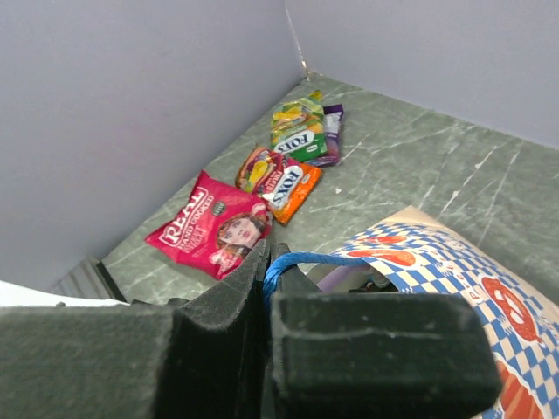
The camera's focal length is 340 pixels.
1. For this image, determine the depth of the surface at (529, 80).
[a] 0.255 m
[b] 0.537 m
b
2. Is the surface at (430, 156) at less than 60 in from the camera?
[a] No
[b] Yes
b
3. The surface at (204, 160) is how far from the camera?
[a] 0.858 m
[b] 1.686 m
a
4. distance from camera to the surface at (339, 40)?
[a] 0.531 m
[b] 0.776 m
b
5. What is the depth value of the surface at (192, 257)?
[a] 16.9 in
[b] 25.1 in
b
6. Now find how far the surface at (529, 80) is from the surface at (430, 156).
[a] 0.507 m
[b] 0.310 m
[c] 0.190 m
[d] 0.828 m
c
